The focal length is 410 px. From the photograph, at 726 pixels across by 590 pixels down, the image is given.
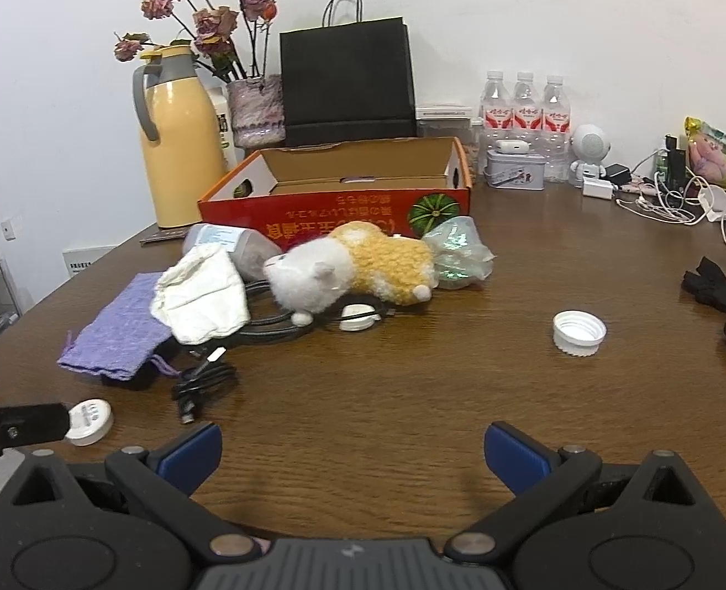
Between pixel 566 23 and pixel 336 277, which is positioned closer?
pixel 336 277

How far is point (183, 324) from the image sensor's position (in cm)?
30.0

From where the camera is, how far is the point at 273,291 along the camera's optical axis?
30.9 centimetres

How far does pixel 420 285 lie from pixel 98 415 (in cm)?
25.8

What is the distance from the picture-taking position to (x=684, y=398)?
217 millimetres

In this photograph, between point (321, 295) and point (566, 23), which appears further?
point (566, 23)

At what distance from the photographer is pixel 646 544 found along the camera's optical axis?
0.044m

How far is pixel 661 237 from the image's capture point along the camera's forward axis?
1.600 feet

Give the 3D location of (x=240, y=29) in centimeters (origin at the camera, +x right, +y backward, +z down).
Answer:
(-27.2, -76.9, -61.3)

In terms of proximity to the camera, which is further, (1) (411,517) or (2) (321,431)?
(2) (321,431)

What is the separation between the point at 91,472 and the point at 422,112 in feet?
2.325

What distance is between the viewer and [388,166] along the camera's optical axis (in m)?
0.648

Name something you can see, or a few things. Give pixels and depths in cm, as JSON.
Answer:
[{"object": "white ribbed bottle cap", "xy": [580, 333], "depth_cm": 26.9}]

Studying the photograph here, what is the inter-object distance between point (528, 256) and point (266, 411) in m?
0.328

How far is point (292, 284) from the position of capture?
30.0cm

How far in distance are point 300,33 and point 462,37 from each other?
0.322 m

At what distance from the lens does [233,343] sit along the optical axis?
1.036 feet

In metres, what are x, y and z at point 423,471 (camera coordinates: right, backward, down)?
(0.032, -0.199, 0.091)
